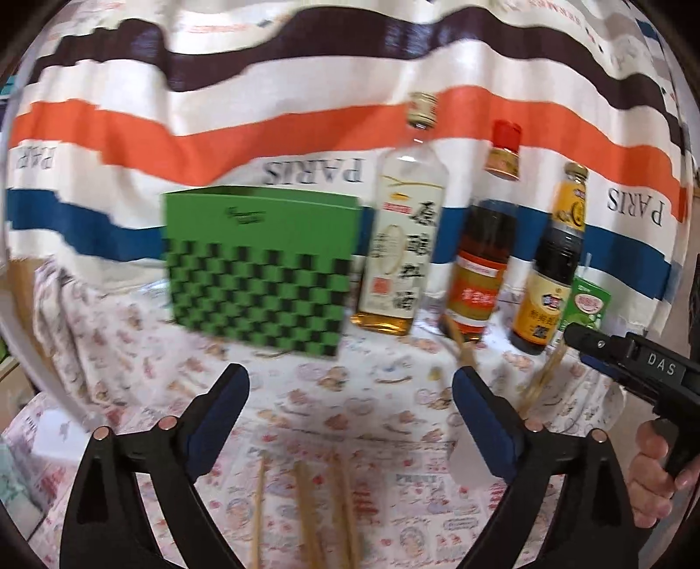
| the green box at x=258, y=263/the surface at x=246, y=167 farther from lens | surface at x=246, y=167 |
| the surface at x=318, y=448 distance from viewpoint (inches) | 11.3 |
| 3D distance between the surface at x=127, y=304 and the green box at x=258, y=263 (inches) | 8.5 |
